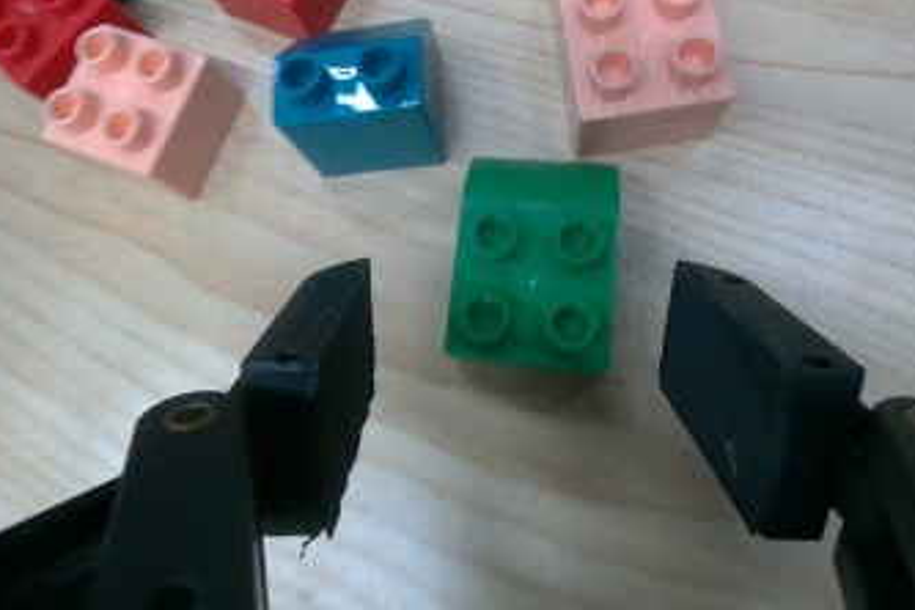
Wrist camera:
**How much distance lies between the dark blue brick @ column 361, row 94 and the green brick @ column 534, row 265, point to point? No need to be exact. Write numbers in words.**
Five centimetres.

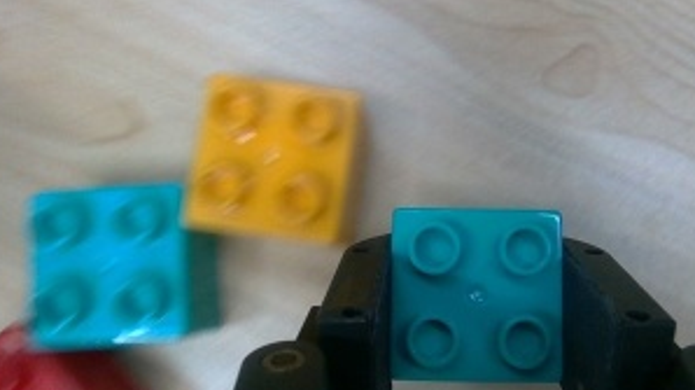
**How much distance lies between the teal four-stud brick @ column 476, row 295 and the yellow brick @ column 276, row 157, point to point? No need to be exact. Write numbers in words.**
Five centimetres.

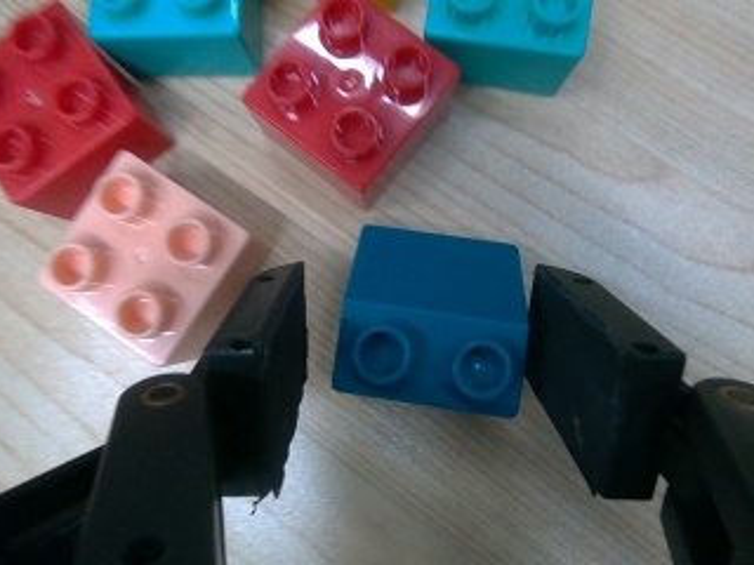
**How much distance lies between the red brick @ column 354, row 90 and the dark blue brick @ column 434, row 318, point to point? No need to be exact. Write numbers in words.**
Five centimetres.

